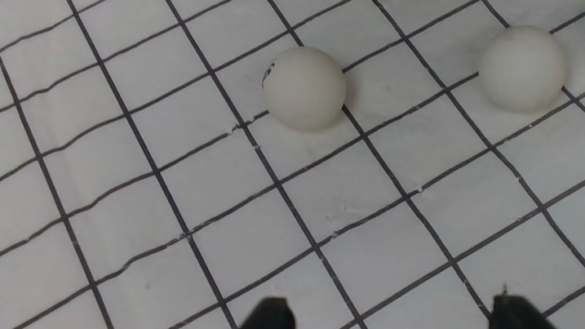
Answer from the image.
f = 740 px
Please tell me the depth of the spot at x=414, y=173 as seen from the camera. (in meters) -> approx. 0.342 m
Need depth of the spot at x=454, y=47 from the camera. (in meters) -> approx. 0.371 m
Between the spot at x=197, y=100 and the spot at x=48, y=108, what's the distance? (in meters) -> approx. 0.079 m
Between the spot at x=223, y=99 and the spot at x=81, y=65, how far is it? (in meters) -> approx. 0.083 m
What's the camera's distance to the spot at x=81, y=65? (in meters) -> approx. 0.408 m
